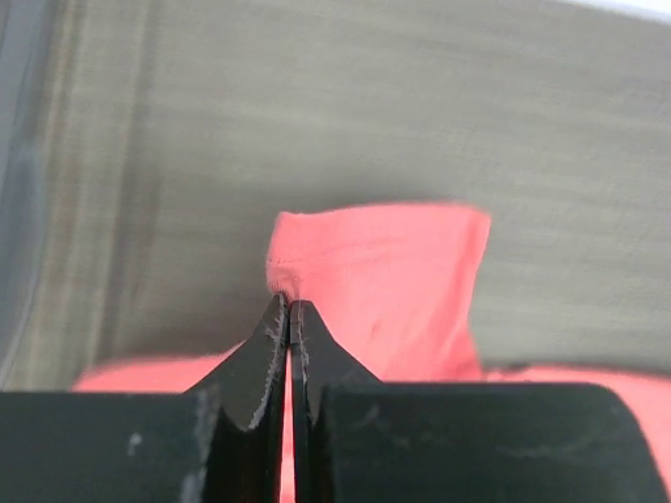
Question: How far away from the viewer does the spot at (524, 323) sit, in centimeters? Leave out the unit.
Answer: 31.5

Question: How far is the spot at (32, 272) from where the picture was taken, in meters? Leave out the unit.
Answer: 0.258

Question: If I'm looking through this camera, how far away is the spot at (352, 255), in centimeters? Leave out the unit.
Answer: 29.8

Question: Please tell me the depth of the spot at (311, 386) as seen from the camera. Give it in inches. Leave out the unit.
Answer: 3.3

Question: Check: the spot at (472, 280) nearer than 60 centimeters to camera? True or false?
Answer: True

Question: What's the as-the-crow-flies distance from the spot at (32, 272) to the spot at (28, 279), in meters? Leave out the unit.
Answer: 0.004

